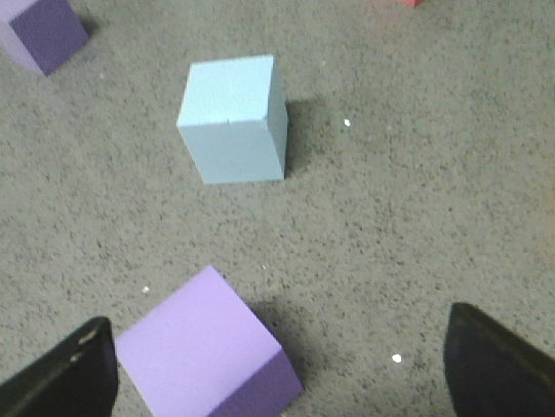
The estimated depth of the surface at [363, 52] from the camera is 0.42 meters.
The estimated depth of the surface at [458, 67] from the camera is 0.39 meters.
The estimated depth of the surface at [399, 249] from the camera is 0.31 meters.
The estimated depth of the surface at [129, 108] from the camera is 0.44 meters.
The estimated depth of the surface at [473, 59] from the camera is 0.39 meters.
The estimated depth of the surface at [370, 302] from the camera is 0.29 meters.
